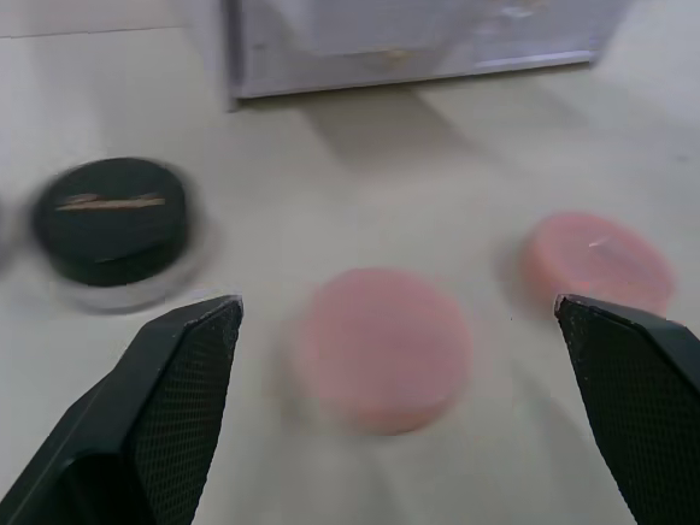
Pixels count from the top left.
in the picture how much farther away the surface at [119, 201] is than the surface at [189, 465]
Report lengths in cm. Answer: about 8.8 centimeters
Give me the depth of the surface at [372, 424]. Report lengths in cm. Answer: about 13.9 centimeters
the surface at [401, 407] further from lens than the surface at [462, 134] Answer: no
